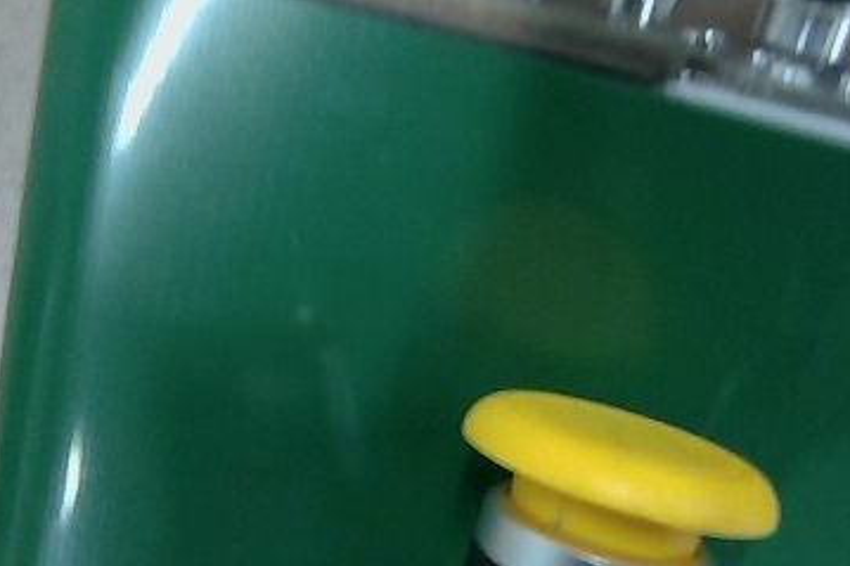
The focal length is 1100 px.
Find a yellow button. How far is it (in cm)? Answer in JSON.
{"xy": [621, 486], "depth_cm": 12.7}
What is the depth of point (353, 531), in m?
0.154
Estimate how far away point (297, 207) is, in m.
0.140
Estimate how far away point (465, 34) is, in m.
0.136
